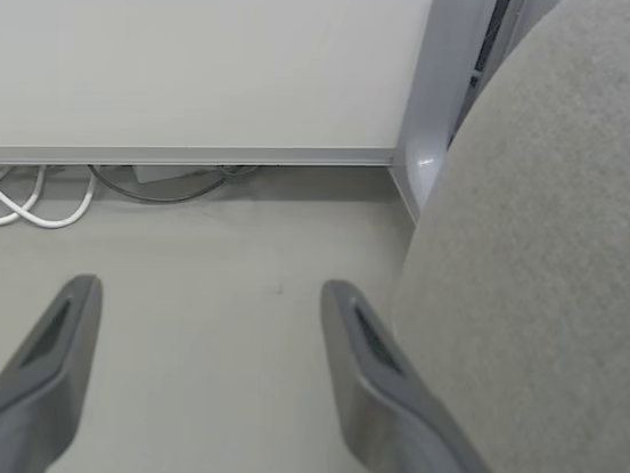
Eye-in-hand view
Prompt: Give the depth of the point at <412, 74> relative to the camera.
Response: 52.1 cm

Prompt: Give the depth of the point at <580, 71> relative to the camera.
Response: 20.4 cm

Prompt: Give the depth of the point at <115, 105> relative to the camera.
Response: 49.3 cm

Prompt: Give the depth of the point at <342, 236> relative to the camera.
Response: 58.7 cm

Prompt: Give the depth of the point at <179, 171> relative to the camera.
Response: 61.7 cm

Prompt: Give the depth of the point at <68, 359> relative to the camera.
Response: 7.8 cm

